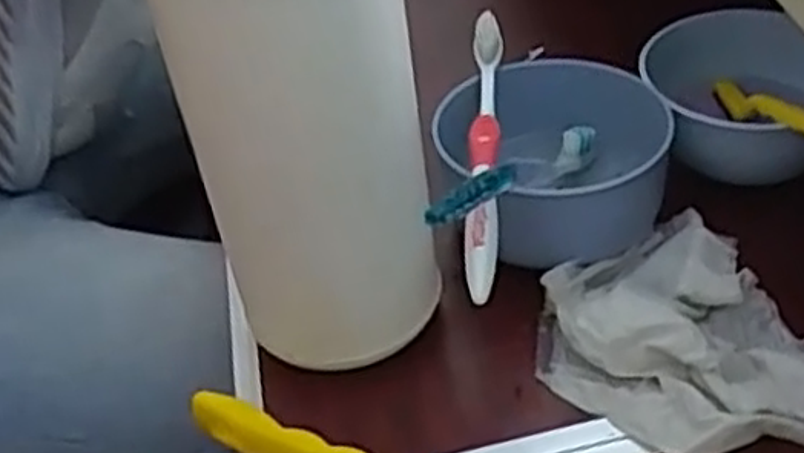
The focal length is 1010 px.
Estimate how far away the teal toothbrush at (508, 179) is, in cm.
44.4
